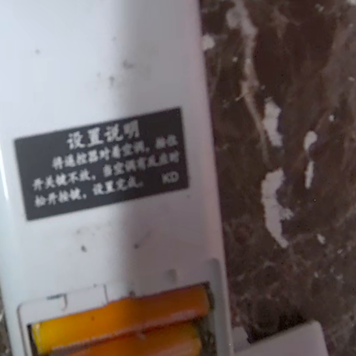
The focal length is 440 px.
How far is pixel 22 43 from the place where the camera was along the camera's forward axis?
0.083 meters

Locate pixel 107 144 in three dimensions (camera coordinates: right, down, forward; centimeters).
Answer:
(-1.5, -0.7, 9.4)

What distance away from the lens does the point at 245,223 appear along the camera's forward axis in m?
0.134

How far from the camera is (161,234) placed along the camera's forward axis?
0.103 m

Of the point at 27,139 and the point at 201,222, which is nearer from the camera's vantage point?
the point at 27,139

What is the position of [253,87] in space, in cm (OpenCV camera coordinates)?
(1.8, -2.3, 12.8)

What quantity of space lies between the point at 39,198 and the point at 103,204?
14 mm

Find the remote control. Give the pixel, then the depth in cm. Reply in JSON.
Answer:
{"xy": [78, 52], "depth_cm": 8.8}

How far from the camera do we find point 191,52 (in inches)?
3.90

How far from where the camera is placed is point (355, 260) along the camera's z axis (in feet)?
0.497

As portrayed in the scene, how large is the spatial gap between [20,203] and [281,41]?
82mm

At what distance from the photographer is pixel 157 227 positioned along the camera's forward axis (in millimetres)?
102

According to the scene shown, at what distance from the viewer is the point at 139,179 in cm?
9.8

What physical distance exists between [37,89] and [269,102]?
0.069m

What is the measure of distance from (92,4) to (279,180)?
2.90 inches

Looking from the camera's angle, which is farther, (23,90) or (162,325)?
(162,325)

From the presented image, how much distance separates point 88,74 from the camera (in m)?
0.089
